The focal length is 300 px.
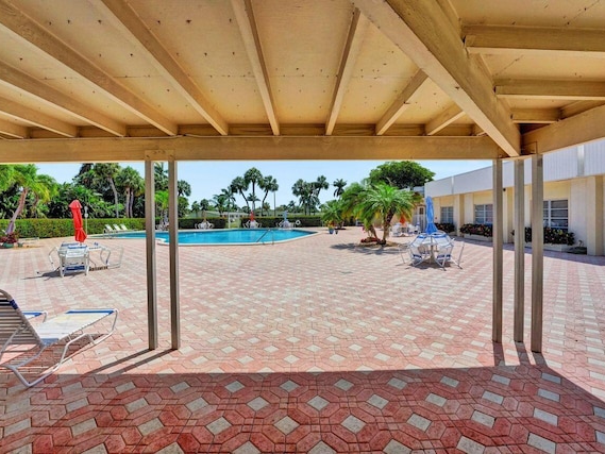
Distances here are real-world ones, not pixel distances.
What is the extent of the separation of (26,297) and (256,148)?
664 centimetres

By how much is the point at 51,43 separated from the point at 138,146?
2011 millimetres

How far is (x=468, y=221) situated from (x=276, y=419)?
815 inches

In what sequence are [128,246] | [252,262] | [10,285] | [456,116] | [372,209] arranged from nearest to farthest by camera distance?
1. [456,116]
2. [10,285]
3. [252,262]
4. [372,209]
5. [128,246]

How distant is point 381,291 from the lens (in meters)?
6.64

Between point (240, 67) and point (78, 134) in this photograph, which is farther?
point (78, 134)

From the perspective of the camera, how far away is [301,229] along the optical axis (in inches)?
1227

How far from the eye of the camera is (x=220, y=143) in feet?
12.8

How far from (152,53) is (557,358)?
5084 mm

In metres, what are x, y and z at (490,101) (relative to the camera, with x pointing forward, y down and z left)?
(2.34, -1.01, -1.52)

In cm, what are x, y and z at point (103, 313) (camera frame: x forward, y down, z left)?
(443, 126, 289)

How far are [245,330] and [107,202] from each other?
47281 millimetres

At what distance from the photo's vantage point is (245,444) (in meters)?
2.31

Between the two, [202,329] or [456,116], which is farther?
[202,329]

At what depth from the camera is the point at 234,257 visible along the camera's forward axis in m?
12.2

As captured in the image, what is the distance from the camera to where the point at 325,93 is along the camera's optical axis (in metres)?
2.86

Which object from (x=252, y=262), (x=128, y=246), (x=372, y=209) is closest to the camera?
(x=252, y=262)

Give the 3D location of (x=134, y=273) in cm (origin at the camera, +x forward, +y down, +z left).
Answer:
(918, 143, 508)

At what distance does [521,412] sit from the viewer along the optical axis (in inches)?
101

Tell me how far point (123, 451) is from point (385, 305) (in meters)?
4.49

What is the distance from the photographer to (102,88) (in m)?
2.44

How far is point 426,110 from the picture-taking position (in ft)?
10.8

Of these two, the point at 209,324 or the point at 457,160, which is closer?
the point at 457,160
